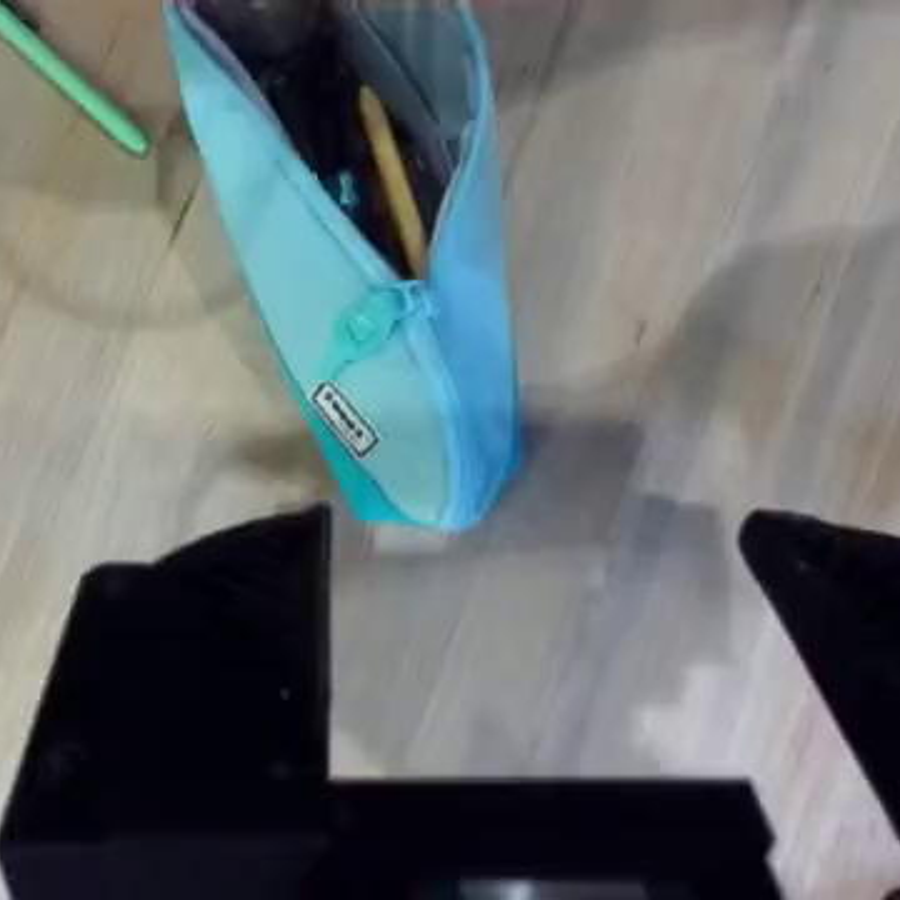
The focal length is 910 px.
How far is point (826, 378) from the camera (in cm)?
38.6
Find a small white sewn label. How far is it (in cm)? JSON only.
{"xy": [343, 421], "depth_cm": 35.7}
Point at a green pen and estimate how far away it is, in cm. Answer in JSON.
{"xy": [108, 111], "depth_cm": 41.6}
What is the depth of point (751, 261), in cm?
39.4
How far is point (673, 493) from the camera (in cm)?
38.8
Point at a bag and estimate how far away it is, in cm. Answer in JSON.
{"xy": [393, 346], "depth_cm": 31.7}
